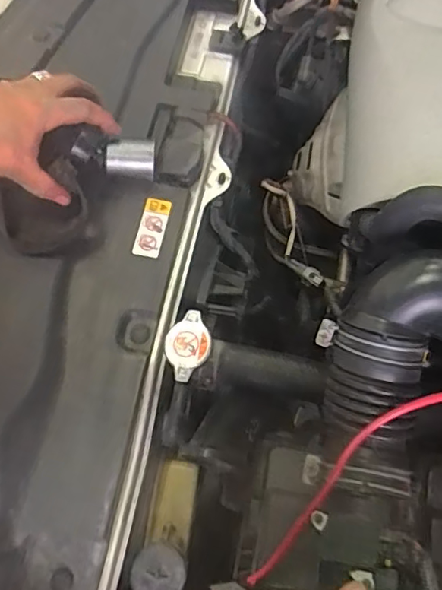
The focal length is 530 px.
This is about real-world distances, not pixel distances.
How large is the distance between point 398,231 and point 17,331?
1.154ft

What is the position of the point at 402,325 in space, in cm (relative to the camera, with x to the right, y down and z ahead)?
(13.9, 2.2, 40.3)

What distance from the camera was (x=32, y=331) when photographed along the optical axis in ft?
1.680

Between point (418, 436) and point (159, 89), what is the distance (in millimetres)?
492

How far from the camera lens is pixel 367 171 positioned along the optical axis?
46.6 centimetres

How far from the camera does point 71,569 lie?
1.590ft

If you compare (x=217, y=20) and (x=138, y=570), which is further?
(x=217, y=20)

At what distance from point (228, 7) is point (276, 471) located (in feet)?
1.835

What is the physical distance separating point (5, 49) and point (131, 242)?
277 millimetres

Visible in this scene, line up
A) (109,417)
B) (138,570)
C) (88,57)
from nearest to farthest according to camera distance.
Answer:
(138,570) → (109,417) → (88,57)

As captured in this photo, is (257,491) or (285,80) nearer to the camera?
(257,491)

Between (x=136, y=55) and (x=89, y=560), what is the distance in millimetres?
519

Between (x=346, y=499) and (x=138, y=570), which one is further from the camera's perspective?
(x=138, y=570)

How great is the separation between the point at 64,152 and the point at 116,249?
107 millimetres

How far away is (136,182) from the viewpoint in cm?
56.2

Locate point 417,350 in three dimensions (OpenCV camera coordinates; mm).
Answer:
(151, 41, 406)

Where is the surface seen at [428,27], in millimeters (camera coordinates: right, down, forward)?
(209, -268, 493)

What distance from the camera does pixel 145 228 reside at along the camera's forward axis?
55.2cm

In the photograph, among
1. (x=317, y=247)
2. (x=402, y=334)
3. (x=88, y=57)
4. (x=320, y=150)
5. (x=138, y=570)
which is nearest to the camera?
(x=402, y=334)

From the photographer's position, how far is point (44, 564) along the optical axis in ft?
1.600

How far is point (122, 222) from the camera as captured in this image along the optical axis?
55.3 cm

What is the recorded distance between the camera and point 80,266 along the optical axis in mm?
536

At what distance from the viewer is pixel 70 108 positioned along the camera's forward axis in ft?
1.593
